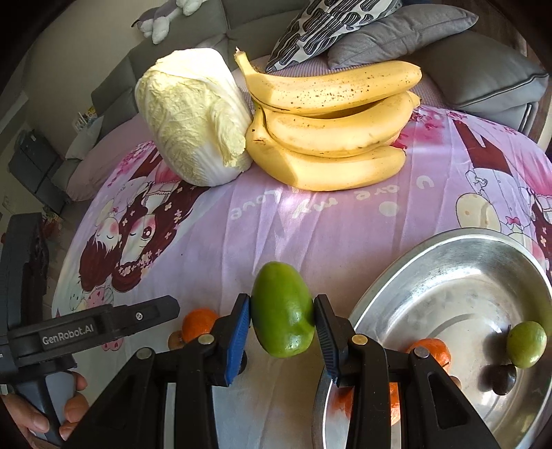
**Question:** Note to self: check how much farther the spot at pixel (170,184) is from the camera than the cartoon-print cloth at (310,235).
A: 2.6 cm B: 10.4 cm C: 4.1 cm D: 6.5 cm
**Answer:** B

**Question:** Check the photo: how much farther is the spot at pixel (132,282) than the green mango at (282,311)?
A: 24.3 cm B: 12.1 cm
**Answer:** B

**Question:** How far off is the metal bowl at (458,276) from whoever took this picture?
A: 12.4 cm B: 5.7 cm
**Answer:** A

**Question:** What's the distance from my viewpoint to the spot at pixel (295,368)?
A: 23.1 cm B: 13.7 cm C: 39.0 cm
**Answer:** B

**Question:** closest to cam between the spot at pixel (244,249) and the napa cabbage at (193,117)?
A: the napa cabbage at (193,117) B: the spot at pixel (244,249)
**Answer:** A

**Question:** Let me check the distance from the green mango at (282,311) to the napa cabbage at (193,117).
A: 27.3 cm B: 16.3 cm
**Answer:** B

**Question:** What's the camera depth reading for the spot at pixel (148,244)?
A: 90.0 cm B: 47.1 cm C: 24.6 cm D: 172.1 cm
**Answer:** C

